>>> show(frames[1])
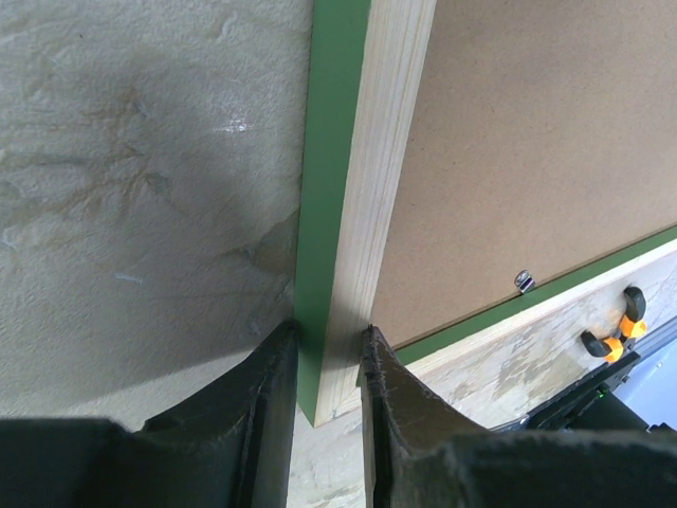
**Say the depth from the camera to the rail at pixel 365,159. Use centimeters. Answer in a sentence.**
The rail at pixel 365,159 is at a depth of 10.5 centimetres.

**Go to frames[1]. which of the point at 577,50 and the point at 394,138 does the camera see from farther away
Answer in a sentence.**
Measured from the camera, the farther of the point at 577,50 and the point at 394,138 is the point at 577,50.

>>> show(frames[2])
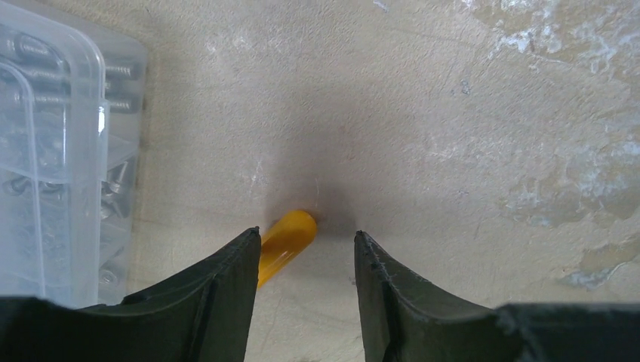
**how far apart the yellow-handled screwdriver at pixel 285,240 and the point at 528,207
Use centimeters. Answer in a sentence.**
The distance from the yellow-handled screwdriver at pixel 285,240 to the point at 528,207 is 11.0 centimetres.

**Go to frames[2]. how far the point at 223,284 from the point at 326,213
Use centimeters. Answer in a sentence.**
The actual distance between the point at 223,284 and the point at 326,213 is close to 7.0 centimetres.

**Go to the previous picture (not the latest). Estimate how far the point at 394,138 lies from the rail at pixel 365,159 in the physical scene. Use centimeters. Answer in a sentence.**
As the crow flies, the rail at pixel 365,159 to the point at 394,138 is 0.9 centimetres.

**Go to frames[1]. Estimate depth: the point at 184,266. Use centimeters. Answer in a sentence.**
The image puts the point at 184,266 at a depth of 11.4 centimetres.

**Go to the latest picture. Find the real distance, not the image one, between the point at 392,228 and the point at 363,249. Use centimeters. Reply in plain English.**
Straight-line distance, the point at 392,228 to the point at 363,249: 4.0 centimetres.

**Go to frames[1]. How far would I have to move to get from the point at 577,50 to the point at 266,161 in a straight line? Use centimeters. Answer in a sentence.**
The estimated distance from the point at 266,161 to the point at 577,50 is 10.3 centimetres.

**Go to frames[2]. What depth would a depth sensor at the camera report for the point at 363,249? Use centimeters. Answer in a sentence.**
The depth of the point at 363,249 is 11.9 centimetres.

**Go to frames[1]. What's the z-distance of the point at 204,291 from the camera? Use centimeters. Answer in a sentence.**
The point at 204,291 has a depth from the camera of 12.2 centimetres.

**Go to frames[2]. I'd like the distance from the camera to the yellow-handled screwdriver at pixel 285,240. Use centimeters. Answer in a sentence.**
The camera depth at the yellow-handled screwdriver at pixel 285,240 is 14.9 centimetres.

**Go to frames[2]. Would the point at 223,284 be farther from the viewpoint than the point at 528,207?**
no

